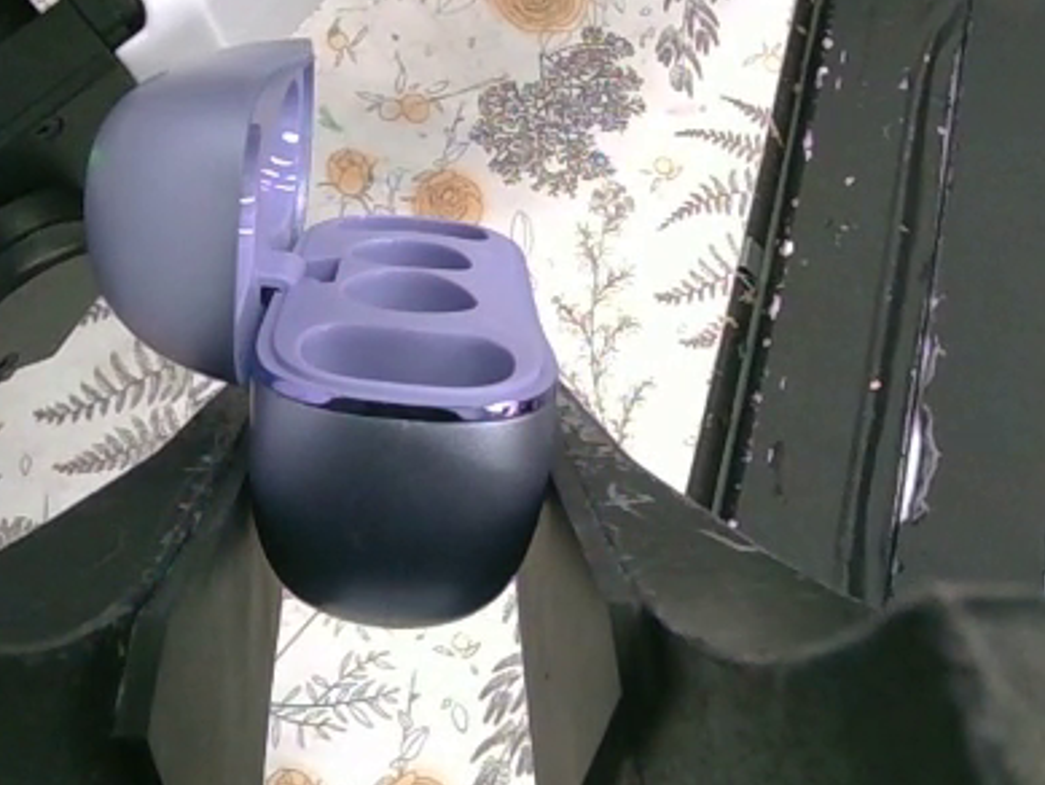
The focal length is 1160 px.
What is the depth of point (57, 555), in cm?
8.4
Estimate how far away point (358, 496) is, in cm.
9.5
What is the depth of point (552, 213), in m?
0.45
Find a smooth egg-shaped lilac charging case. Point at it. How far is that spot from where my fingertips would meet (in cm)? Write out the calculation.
Where the fingertips would meet: pixel (399, 395), depth ≈ 14.9 cm
Smooth egg-shaped lilac charging case: pixel (350, 315), depth ≈ 10.6 cm
Forward = object depth − fingertip depth = 10.6 − 14.9 = -4.3 cm
Right of the fingertips ≈ -0.4 cm
Down from the fingertips ≈ -1.3 cm
Straight-line distance = √(forward² + right² + down²) = √((-4.3)² + (-0.4)² + (-1.3)²) = 4.5 cm
